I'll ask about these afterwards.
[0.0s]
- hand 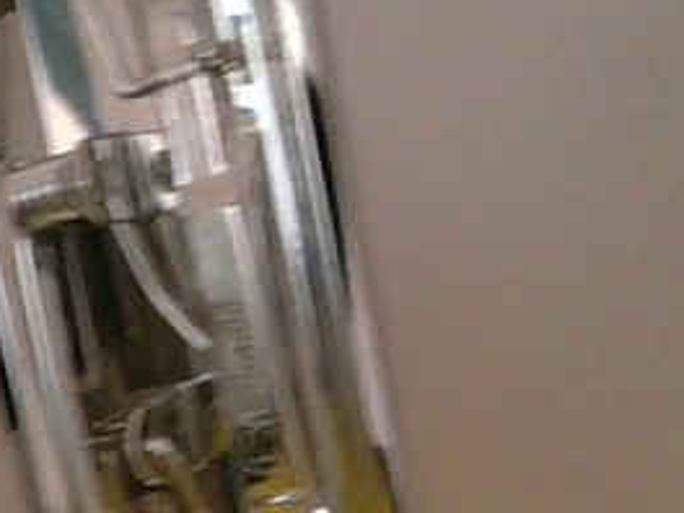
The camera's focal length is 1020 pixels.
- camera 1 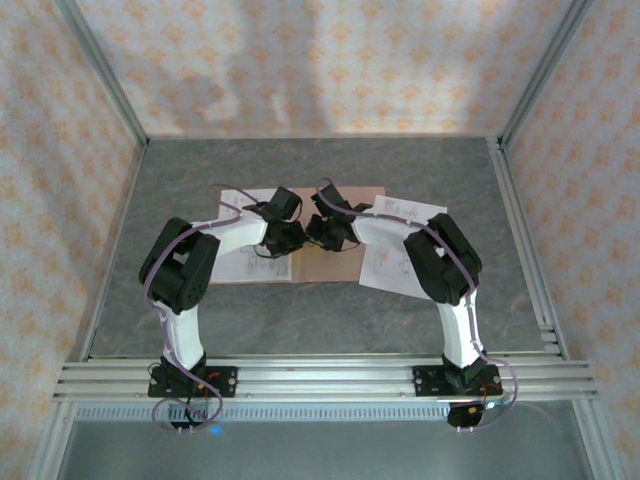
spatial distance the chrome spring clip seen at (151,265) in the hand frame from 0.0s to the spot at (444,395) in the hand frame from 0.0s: 1 in
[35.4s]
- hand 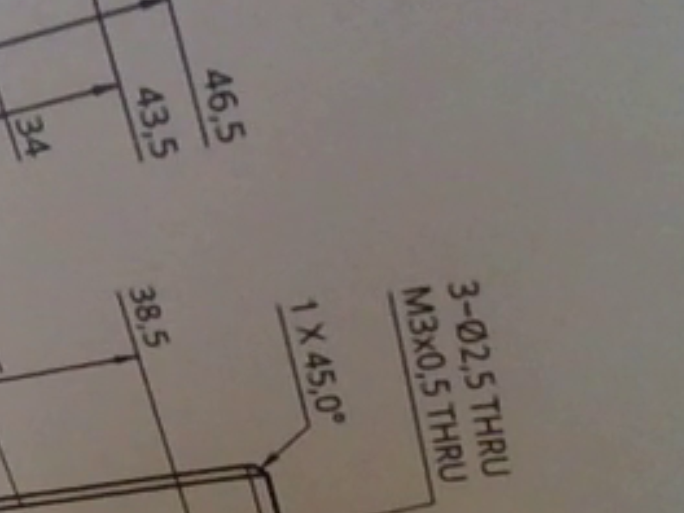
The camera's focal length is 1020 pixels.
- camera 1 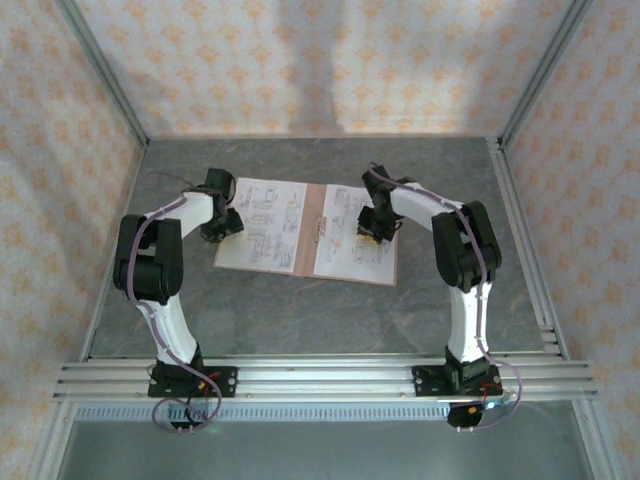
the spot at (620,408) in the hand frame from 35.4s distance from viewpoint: 3 in
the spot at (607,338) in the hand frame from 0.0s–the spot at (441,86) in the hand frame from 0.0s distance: 1 in
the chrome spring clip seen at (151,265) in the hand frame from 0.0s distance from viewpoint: 4 in
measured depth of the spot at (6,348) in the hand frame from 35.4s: 3 in
